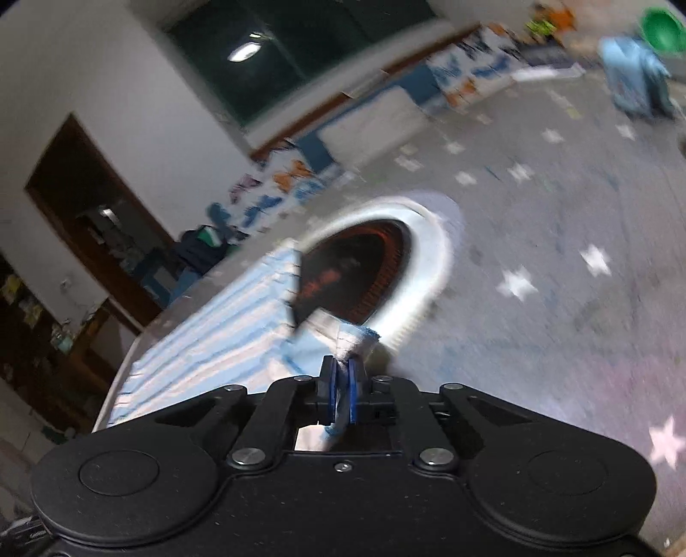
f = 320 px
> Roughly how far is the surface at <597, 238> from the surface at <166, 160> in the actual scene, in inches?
Best guess: 91.5 in.
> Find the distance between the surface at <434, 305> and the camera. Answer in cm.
22.6 cm, roughly.
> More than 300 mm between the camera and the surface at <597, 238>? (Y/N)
N.
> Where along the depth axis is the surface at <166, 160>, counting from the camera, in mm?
It's about 1830 mm away.
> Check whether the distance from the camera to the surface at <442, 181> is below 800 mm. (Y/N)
Y.
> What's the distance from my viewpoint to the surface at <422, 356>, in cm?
That's 19.9 cm.
